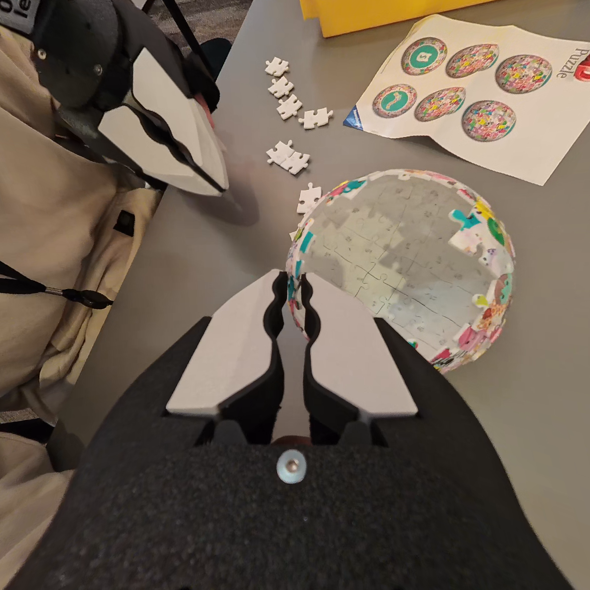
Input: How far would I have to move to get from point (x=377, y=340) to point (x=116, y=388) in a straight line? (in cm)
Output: approx. 32.9 centimeters
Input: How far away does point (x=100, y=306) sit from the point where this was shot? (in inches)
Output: approx. 13.2 inches
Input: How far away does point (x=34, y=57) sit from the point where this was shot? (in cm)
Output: approx. 16.6 centimeters
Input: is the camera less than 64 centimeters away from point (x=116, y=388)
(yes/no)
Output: yes
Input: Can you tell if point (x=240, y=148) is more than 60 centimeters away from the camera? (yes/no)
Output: no
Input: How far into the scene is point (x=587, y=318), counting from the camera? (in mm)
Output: approx. 179 millimeters
